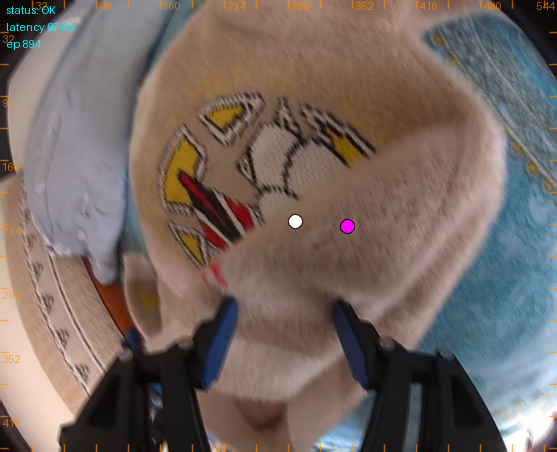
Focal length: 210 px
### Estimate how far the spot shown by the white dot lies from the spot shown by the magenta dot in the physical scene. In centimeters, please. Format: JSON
{"answer_cm": 2.7}

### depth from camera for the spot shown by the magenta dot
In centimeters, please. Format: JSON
{"answer_cm": 9.6}

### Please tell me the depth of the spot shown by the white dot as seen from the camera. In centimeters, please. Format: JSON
{"answer_cm": 10.7}

